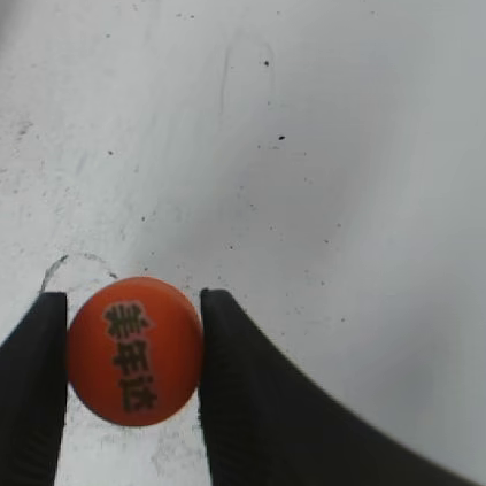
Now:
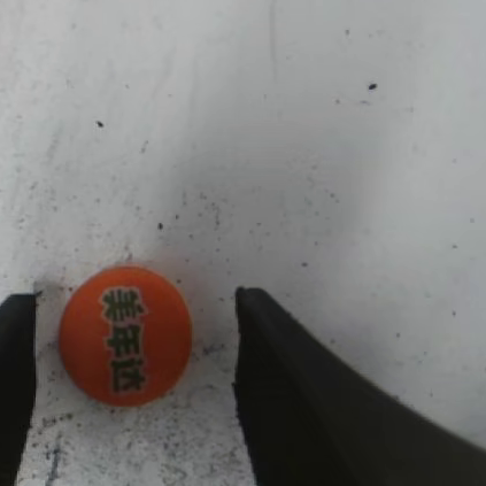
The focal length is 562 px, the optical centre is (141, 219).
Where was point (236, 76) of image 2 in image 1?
[198, 126]
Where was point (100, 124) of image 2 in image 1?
[110, 153]
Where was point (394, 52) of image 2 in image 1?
[299, 116]
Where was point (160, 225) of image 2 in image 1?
[143, 218]
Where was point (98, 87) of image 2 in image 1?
[111, 129]
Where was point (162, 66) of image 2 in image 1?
[152, 118]
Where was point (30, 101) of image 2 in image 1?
[68, 136]
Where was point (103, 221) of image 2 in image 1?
[109, 213]
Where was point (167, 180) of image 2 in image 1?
[150, 190]
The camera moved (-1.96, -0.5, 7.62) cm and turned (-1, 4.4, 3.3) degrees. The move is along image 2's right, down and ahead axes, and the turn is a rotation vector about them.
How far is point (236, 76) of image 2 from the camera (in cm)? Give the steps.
Match in image 1: (198, 126)
Lens distortion: small
Without the rotation = (198, 126) rotated by (1, -4.4, -3.3) degrees = (149, 114)
Disparity in x = 149 - 236 = -87 px
Pixels from centre = 149 - 141 = 8 px
Depth = (focal length * move right - pixels from centre * move ahead) / disparity = (562 * (-1.96) - 8 * 7.62) / (-87) = (-1101.52 - 60.96) / (-87) = -1162.48 / (-87) = 13.4 cm
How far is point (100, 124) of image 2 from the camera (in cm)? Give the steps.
Match in image 1: (110, 153)
Lens distortion: small
Without the rotation = (110, 153) rotated by (1, -4.4, -3.3) degrees = (62, 146)
Disparity in x = 62 - 100 = -38 px
Pixels from centre = 62 - 141 = -79 px
Depth = (focal length * move right - pixels from centre * move ahead) / disparity = (562 * (-1.96) - (-79) * 7.62) / (-38) = (-1101.52 - (-601.98)) / (-38) = -499.54 / (-38) = 13.1 cm
